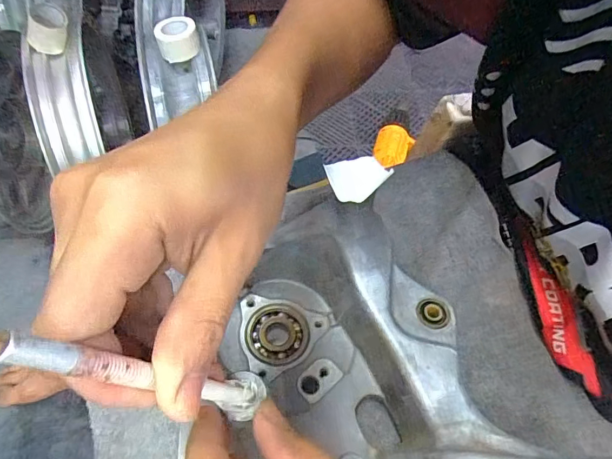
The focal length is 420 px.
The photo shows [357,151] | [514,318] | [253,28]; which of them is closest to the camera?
[514,318]

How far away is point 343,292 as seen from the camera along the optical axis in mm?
302

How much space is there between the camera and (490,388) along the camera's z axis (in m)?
0.312

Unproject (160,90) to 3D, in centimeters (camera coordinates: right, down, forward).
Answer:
(-21.6, -20.7, 62.5)

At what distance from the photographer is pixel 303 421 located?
0.921 feet

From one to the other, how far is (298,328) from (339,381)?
5.0 cm

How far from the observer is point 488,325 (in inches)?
13.66

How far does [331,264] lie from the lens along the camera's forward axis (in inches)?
11.76

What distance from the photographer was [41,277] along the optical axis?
79.9cm

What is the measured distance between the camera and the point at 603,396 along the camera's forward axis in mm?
288

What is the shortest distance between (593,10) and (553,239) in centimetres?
14.0

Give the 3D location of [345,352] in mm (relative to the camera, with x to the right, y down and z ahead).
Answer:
(28, 90, 310)

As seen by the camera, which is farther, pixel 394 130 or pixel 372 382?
pixel 394 130

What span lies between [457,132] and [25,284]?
0.789m

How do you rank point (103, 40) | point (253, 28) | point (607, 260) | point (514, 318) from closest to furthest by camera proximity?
1. point (607, 260)
2. point (514, 318)
3. point (103, 40)
4. point (253, 28)

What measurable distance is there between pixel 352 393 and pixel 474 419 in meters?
0.081

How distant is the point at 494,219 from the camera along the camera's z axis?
36.3 cm

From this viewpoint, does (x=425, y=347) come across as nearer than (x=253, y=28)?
Yes

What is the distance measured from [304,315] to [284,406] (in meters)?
0.069

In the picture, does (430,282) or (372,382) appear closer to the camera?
(372,382)

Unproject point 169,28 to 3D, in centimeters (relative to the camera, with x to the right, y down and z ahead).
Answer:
(-20.6, -30.2, 63.6)

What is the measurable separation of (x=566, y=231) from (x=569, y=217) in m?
0.012

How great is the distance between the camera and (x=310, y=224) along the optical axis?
295 millimetres
